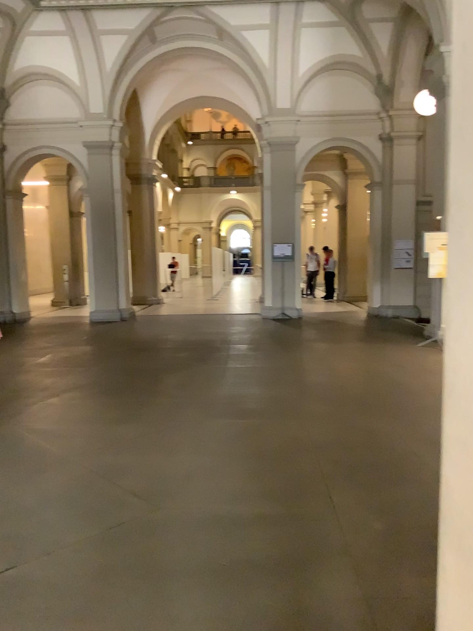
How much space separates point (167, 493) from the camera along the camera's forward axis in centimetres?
321

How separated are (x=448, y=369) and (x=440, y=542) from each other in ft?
1.12

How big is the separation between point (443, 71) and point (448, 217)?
0.29 meters

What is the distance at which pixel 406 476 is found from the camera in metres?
3.44

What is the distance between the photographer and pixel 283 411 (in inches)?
191

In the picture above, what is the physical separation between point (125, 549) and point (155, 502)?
494 mm

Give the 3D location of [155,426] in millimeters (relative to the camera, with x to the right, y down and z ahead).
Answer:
(-689, 1011, 4508)

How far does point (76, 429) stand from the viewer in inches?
176

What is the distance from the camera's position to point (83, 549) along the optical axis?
103 inches

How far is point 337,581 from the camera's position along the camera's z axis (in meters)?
2.32

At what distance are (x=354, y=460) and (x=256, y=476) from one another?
0.74 m

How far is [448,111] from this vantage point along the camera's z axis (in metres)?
0.98

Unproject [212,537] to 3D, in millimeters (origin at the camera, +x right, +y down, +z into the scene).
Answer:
(-122, 1177, 2703)

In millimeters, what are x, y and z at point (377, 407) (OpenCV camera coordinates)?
(1331, 923, 4941)

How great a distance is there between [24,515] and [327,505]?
173 centimetres

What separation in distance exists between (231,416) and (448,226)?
396cm

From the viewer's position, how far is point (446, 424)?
1.02 meters

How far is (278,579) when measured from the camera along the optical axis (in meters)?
2.35
